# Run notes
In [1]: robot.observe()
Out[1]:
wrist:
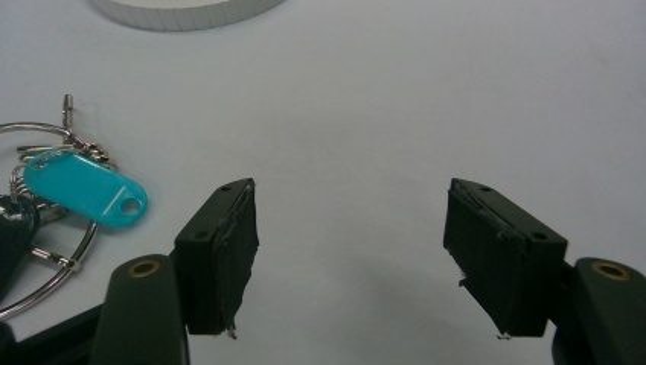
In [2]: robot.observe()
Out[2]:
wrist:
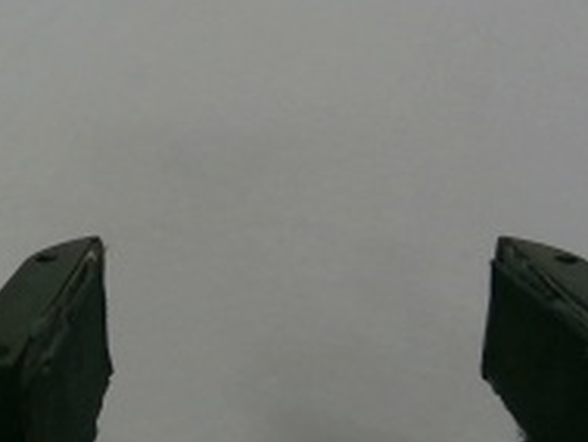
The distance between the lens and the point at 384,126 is 18.8 centimeters.
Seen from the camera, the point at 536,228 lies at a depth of 17.3 centimeters.
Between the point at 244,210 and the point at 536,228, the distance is 7.3 centimeters.
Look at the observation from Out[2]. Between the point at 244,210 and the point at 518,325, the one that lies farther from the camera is the point at 244,210.
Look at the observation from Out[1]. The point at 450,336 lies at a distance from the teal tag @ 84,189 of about 15.8 centimeters.
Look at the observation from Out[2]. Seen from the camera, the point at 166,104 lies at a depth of 18.5 centimeters.
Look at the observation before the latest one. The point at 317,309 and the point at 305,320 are 0.6 centimeters apart.
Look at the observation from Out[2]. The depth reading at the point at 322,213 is 16.9 centimeters.
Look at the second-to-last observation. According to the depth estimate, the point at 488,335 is 12.4 centimeters from the camera.
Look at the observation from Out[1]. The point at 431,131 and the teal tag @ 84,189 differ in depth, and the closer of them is the teal tag @ 84,189.
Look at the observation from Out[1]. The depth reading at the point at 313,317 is 12.7 centimeters.
